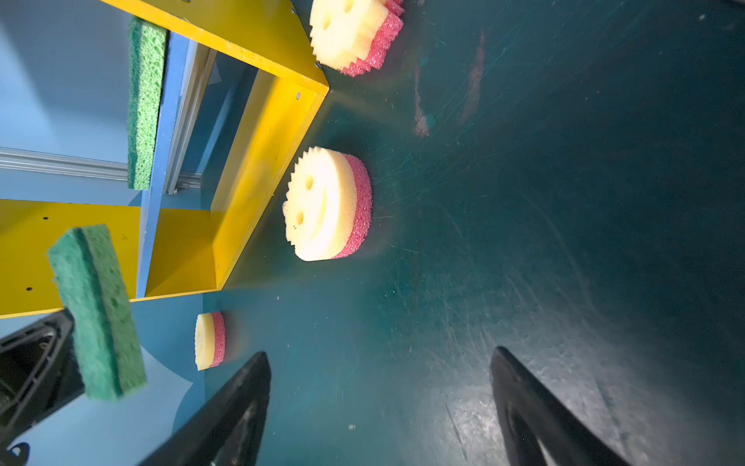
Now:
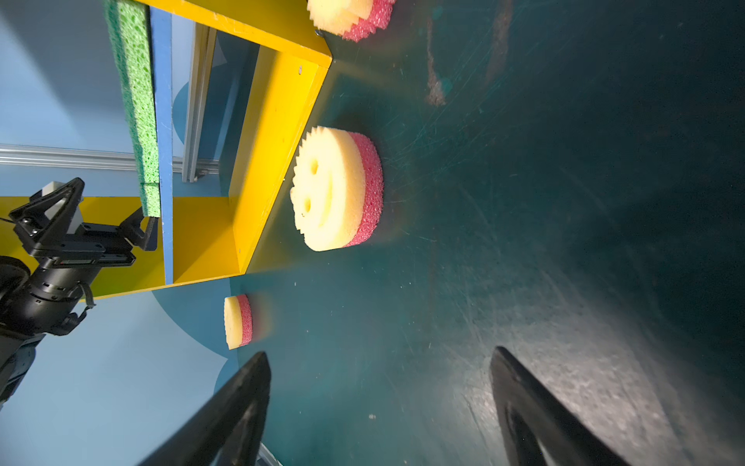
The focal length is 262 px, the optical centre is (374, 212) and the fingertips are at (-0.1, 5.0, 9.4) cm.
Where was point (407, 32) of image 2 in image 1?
[398, 73]
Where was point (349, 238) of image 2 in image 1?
[338, 249]
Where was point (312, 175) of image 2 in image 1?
[306, 190]
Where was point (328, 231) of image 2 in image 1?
[319, 242]
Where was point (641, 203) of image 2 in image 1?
[577, 219]
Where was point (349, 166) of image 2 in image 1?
[343, 183]
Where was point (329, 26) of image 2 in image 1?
[330, 61]
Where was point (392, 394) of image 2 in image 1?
[372, 401]
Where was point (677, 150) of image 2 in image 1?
[599, 181]
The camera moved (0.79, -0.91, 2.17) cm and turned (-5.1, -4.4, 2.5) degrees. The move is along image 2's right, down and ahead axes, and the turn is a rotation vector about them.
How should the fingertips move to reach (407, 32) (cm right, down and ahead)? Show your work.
In image 1: (398, 73)
Lens distortion: small
With the camera's turn undone = (398, 73) rotated by (5.1, 4.4, -2.5) degrees = (413, 39)
Shift in y = 39 - 32 = 7 px, too small to triangulate
Depth by eye ≈ 19.1 cm
Right of the camera ≈ 2.4 cm
Down from the camera ≈ -12.3 cm
From the fingertips = (right, down, depth) - fingertips = (2.4, -12.3, 19.1) - (-0.1, 5.0, 9.4) = (2.5, -17.3, 9.7) cm
Would the fingertips close on that exact spot? no
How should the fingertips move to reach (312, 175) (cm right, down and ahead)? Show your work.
In image 1: (306, 190)
Lens distortion: small
With the camera's turn undone = (306, 190) rotated by (5.1, 4.4, -2.5) degrees = (325, 169)
Shift in x = 325 - 312 = 13 px
Pixels from centre = 325 - 374 = -49 px
Depth = (focal length · move right - pixels from centre · move ahead) / shift = (262 · 0.79 - (-49) · 2.17) / 13 = (206.98 - (-106.33)) / 13 = 313.31 / 13 = 24.1 cm
Right of the camera ≈ -5.8 cm
Down from the camera ≈ -3.2 cm
From the fingertips = (right, down, depth) - fingertips = (-5.8, -3.2, 24.1) - (-0.1, 5.0, 9.4) = (-5.7, -8.2, 14.7) cm
Would the fingertips close on that exact spot? no
